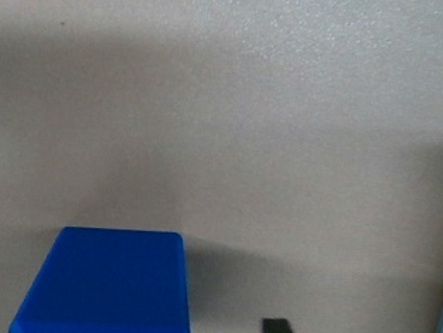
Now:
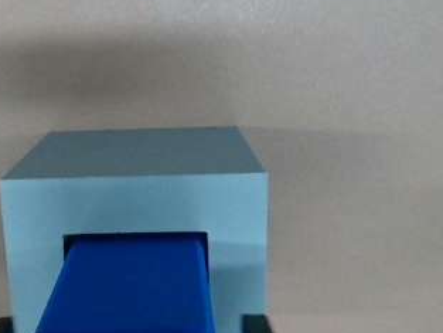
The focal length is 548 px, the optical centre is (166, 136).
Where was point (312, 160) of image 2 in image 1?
out of view
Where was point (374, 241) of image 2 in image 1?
out of view
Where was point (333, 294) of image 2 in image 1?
out of view
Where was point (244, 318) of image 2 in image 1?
on the gripper
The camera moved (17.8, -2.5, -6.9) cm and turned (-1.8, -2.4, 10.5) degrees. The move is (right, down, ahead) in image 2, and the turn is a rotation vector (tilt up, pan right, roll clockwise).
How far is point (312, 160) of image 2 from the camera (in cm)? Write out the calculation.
In image 1: out of view, so can't triangulate
Estimated depth ~ 26.1 cm
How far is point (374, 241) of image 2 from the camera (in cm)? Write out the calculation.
In image 1: out of view, so can't triangulate
Estimated depth ~ 27.0 cm
